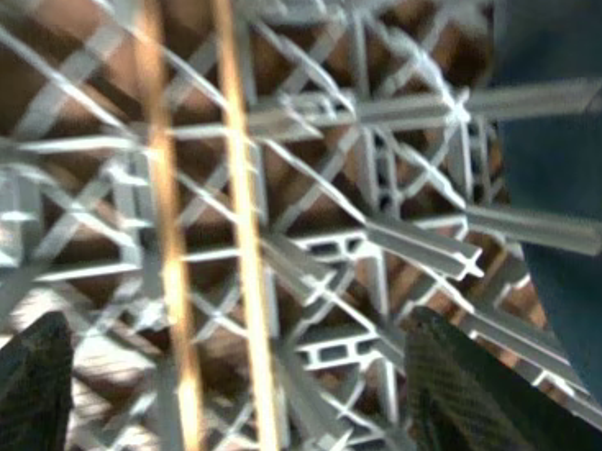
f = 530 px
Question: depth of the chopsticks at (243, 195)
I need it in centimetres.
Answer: 24.2 cm.

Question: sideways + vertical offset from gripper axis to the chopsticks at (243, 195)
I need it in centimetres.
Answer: 0.1 cm to the left and 4.4 cm down.

